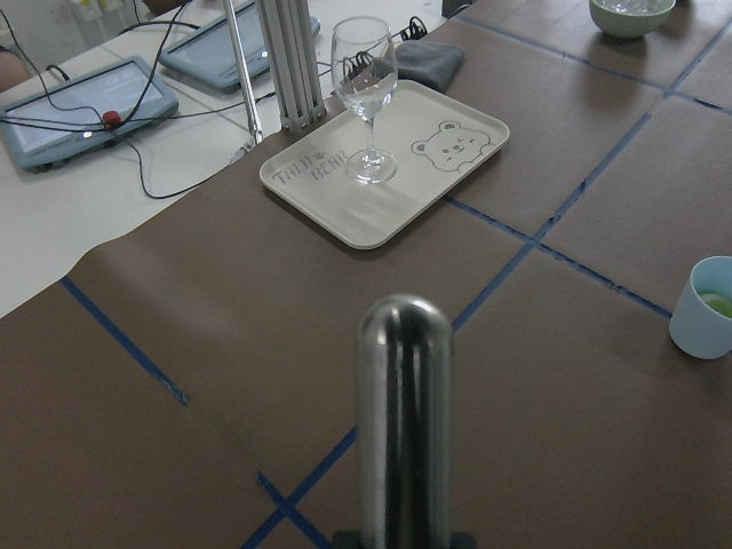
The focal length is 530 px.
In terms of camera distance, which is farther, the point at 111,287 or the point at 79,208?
the point at 79,208

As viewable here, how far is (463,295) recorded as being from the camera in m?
0.617

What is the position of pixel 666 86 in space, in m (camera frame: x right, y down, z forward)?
(0.486, -0.310, 0.859)

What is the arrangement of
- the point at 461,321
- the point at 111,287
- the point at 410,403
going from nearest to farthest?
the point at 410,403 < the point at 461,321 < the point at 111,287

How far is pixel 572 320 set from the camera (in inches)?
22.89

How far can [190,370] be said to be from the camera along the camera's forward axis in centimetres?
58.1

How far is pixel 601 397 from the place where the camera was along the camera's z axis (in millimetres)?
519

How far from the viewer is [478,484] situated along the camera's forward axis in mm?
475

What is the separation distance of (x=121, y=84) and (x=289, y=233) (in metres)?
0.711

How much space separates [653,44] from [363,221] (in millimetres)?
668

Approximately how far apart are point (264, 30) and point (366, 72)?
16.9 cm

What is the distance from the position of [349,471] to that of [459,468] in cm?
10.0

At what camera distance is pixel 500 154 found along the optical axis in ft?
2.559

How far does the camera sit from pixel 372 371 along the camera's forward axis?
0.375 feet

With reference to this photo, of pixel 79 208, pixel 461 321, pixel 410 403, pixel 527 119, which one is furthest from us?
pixel 79 208

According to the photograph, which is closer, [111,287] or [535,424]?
[535,424]

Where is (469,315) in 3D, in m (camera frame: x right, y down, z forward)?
(0.115, 0.042, 0.596)

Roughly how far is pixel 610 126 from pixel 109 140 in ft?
2.911

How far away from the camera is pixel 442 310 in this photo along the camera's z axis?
0.589 m

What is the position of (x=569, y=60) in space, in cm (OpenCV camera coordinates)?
(35.8, -38.5, 94.0)

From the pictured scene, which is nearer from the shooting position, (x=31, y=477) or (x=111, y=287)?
(x=31, y=477)

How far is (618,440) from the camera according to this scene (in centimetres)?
49.0

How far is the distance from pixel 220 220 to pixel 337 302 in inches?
9.00
